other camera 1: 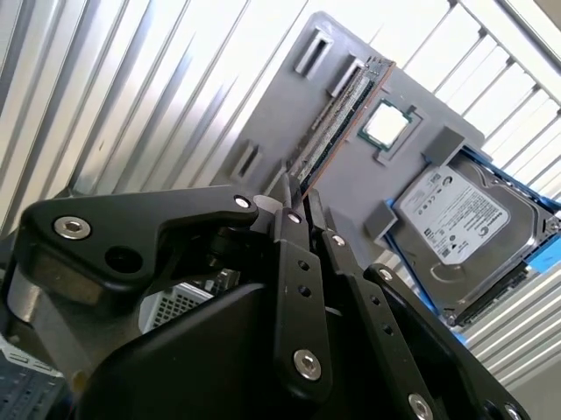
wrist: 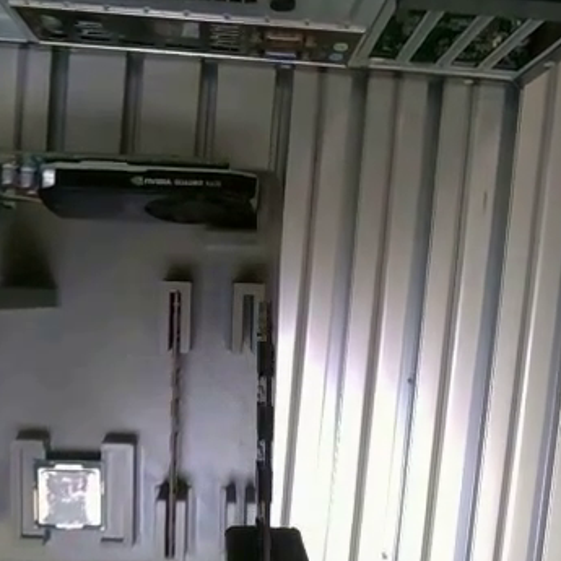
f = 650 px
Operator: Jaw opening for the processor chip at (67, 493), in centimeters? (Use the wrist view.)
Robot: 3.6 cm
